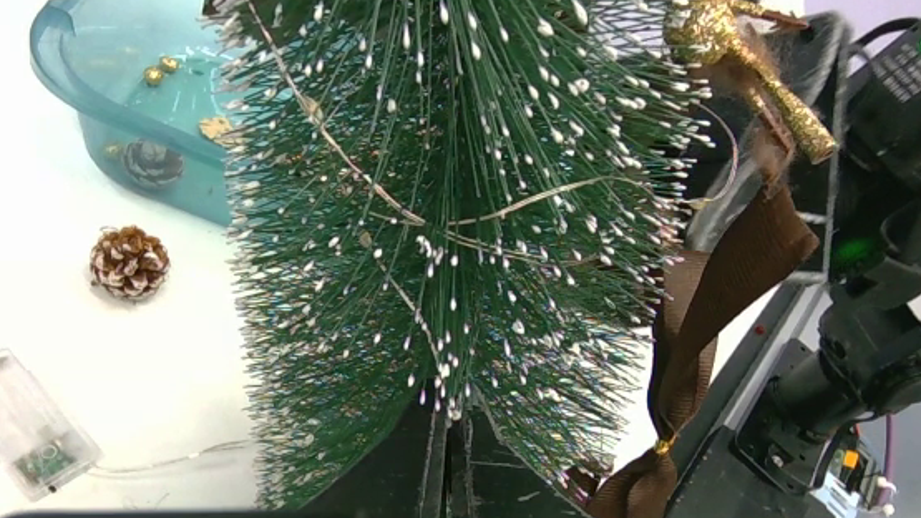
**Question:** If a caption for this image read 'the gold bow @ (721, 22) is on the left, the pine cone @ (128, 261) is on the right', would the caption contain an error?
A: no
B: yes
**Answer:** B

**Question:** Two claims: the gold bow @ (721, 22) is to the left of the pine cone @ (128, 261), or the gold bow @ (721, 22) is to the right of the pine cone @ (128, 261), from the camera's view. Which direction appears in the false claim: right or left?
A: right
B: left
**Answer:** B

